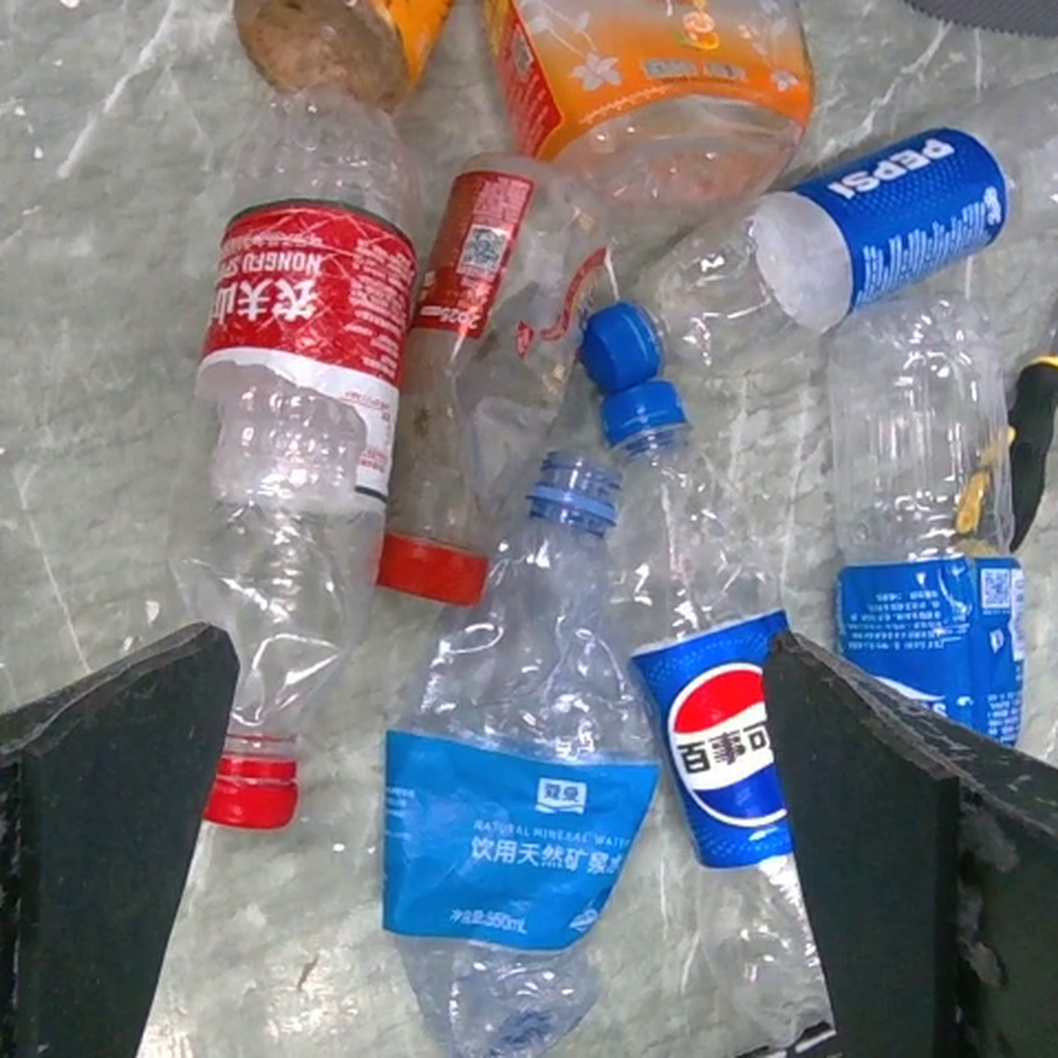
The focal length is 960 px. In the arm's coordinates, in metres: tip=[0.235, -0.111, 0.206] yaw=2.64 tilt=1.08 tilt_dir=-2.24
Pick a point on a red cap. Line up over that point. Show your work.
Red cap: pixel (428, 571)
Going straight down, the gripper lands at: (354, 672)
Error right in the image: about 0.018 m
Error up in the image: about 0.032 m
Image right, in the arm's axes = (cos(yaw), sin(yaw)) = (cos(2.64), sin(2.64)) = (-0.877, 0.481)
Image up, in the arm's axes = (-sin(yaw), cos(yaw)) = (-0.481, -0.877)
Move = error right * image right + error up * image up = 0.018 * (-0.877, 0.481) + 0.032 * (-0.481, -0.877) = (-0.031, -0.019) m
Target = tip + move = (0.235, -0.111) + (-0.031, -0.019) = (0.204, -0.130) m
Distance to move = sqrt((-0.031)^2 + (-0.019)^2) = 0.036 m
Lined up before the move (within 0.02 m)? 0.036 >= 0.02, so no
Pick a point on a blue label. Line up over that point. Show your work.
Blue label: pixel (512, 827)
Going straight down, the gripper lands at: (354, 672)
Error right in the image: about 0.049 m
Error up in the image: about -0.050 m
Image right, in the arm's axes = (cos(yaw), sin(yaw)) = (cos(2.64), sin(2.64)) = (-0.877, 0.481)
Image up, in the arm's axes = (-sin(yaw), cos(yaw)) = (-0.481, -0.877)
Move = error right * image right + error up * image up = 0.049 * (-0.877, 0.481) + (-0.050) * (-0.481, -0.877) = (-0.019, 0.067) m
Target = tip + move = (0.235, -0.111) + (-0.019, 0.067) = (0.216, -0.044) m
Distance to move = sqrt((-0.019)^2 + 0.067^2) = 0.070 m
Lined up before the move (within 0.02 m)? 0.070 >= 0.02, so no
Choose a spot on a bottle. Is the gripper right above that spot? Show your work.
Bottle: pixel (519, 750)
Going straight down, the gripper lands at: (354, 672)
Error right in the image: about 0.049 m
Error up in the image: about -0.025 m
Image right, in the arm's axes = (cos(yaw), sin(yaw)) = (cos(2.64), sin(2.64)) = (-0.877, 0.481)
Image up, in the arm's axes = (-sin(yaw), cos(yaw)) = (-0.481, -0.877)
Move = error right * image right + error up * image up = 0.049 * (-0.877, 0.481) + (-0.025) * (-0.481, -0.877) = (-0.031, 0.045) m
Target = tip + move = (0.235, -0.111) + (-0.031, 0.045) = (0.204, -0.066) m
Distance to move = sqrt((-0.031)^2 + 0.045^2) = 0.055 m
Lined up (within 0.02 m)? 0.055 >= 0.02, so no
